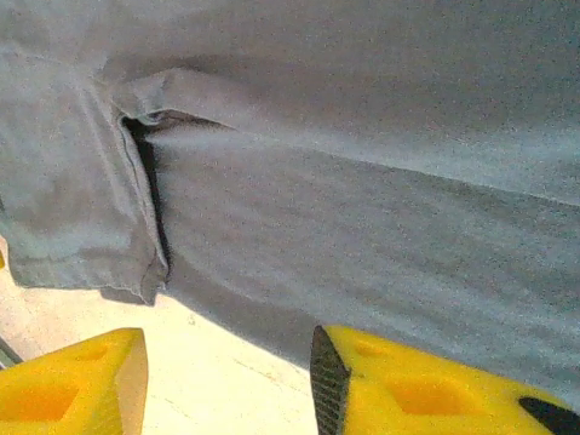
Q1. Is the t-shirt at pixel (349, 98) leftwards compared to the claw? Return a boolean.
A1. False

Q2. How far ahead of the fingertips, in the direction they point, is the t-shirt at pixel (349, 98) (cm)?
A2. 10.9

